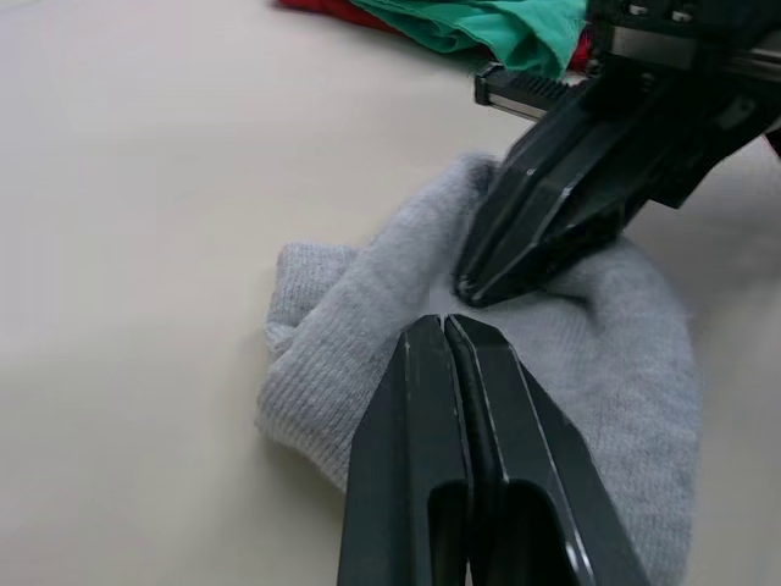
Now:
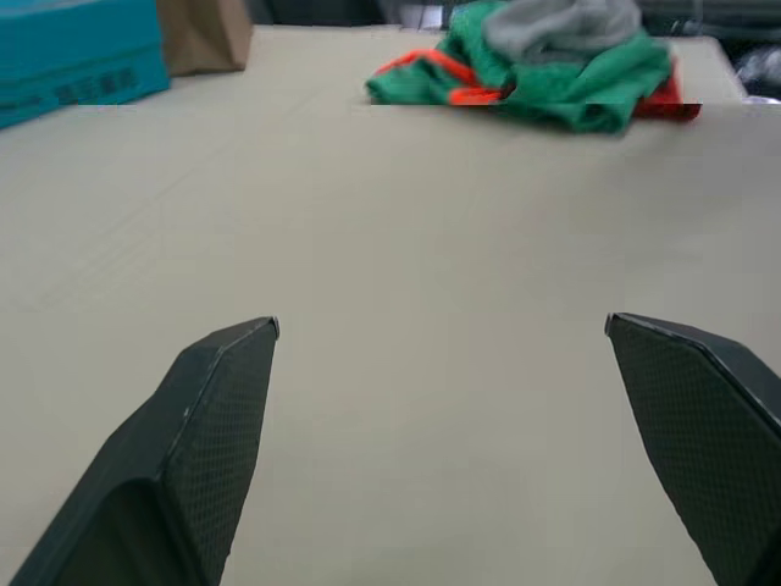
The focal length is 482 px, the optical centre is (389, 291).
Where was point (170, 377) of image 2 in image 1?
on the gripper
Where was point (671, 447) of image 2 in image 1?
on the gripper
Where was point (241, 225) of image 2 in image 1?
out of view
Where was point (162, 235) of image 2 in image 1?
out of view
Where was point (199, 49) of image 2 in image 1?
out of view
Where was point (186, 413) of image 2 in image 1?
on the gripper
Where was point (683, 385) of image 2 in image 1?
on the gripper
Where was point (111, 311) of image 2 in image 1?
out of view
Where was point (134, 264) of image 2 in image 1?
out of view
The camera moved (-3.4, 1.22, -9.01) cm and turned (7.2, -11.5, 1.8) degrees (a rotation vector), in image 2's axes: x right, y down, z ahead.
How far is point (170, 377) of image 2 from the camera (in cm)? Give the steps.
Same point in image 1: it moves with the camera, so can't triangulate
Depth ≈ 6.9 cm
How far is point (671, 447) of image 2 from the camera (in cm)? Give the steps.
Same point in image 1: it moves with the camera, so can't triangulate
Depth ≈ 7.7 cm
